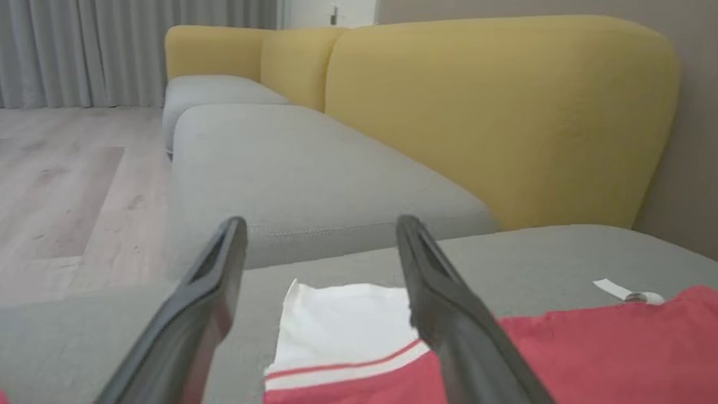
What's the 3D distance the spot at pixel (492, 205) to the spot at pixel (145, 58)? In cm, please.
~322.7 centimetres.
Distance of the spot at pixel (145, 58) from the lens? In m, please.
~2.987 metres.
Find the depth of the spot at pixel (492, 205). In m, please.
~0.789 metres.
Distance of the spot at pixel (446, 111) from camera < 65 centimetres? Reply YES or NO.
NO.
